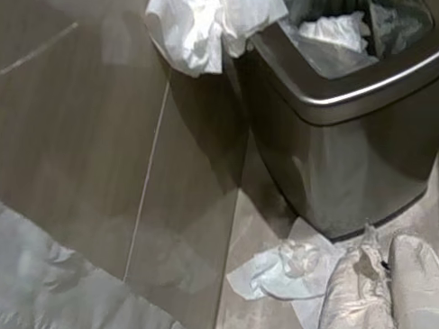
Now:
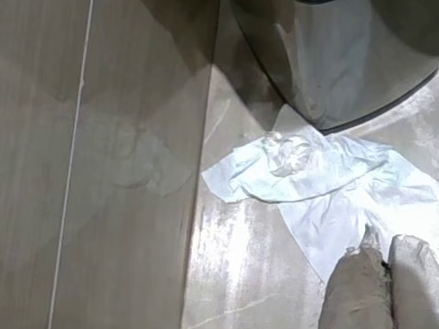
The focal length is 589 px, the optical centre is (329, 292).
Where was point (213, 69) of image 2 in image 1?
[239, 192]
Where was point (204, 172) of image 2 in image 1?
[228, 274]
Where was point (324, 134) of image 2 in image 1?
[332, 242]
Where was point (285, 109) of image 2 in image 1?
[298, 221]
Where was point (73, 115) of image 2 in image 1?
[137, 209]
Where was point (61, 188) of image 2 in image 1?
[123, 264]
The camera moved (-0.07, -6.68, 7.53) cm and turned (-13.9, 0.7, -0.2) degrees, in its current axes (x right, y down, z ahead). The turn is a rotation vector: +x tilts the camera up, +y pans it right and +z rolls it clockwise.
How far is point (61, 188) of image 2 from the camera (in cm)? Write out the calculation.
Match in image 1: (123, 264)
Lens distortion: small
Corrected for the turn = (123, 264) rotated by (13.9, -0.7, 0.2) degrees = (106, 115)
Shift in y = 115 − 188 = -73 px
Pixels from centre = 115 − 292 = -177 px
Depth = (focal length × move down − pixels from centre × move ahead) / shift = (589 × (-6.68) − (-177) × 7.53) / (-73) = (-3934.52 − (-1332.81)) / (-73) = -2601.71 / (-73) = 35.6 cm
